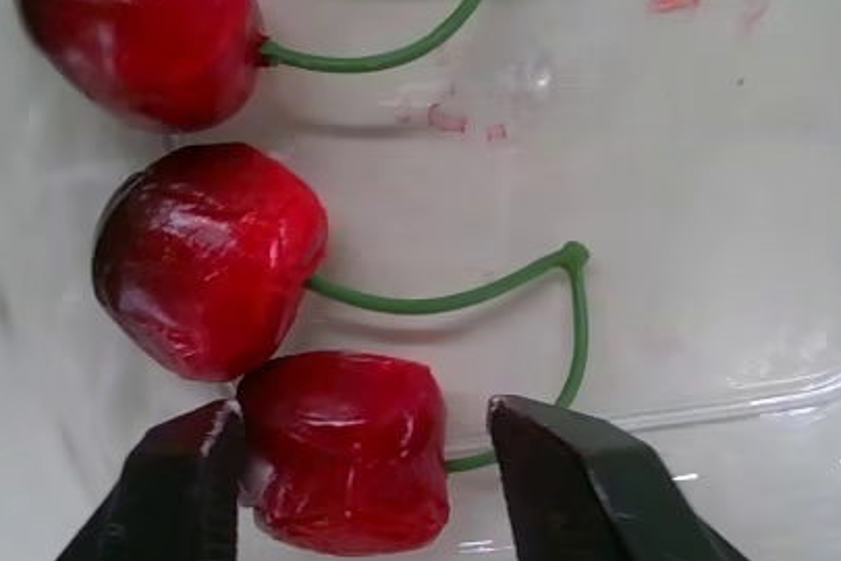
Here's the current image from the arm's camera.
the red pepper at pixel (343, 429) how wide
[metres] It's about 0.024 m across.
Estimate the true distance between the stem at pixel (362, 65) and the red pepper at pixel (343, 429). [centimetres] Straight line: 5.0 cm.
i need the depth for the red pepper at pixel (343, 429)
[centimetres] Its depth is about 10.0 cm.
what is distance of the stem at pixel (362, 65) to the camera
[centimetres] 11.1 cm, roughly.
